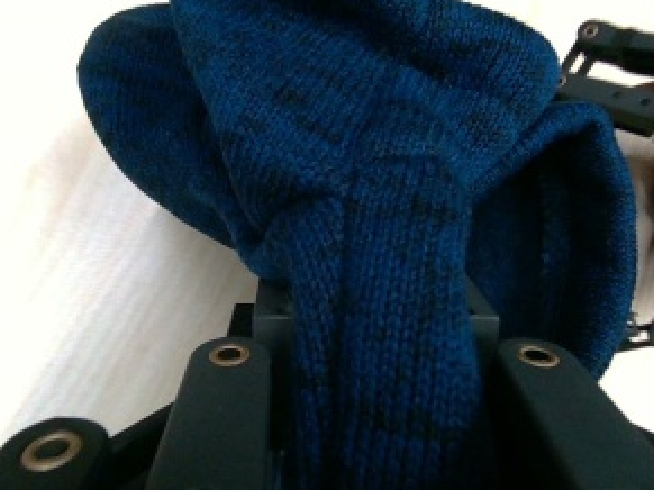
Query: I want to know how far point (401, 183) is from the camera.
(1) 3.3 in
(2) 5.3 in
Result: 1
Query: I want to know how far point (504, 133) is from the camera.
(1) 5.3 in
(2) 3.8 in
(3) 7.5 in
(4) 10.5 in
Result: 2
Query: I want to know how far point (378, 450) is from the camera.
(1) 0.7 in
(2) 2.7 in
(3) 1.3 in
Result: 2
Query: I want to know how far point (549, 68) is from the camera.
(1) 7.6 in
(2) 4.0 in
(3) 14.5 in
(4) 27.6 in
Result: 2
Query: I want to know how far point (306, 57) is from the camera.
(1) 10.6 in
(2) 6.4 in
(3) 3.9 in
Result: 3
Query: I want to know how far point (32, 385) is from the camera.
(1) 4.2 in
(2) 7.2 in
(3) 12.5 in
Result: 2
